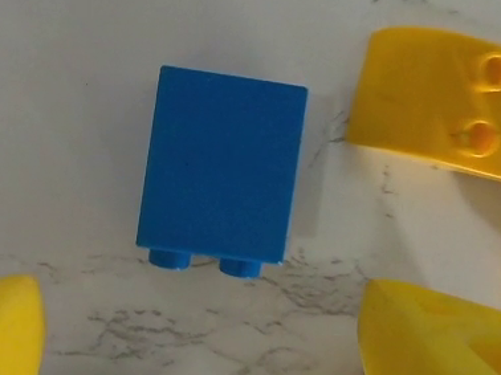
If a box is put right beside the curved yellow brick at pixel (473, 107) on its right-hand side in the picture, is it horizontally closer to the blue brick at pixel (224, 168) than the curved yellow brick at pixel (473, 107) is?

no

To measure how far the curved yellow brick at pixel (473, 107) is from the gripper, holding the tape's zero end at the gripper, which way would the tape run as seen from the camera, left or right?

right

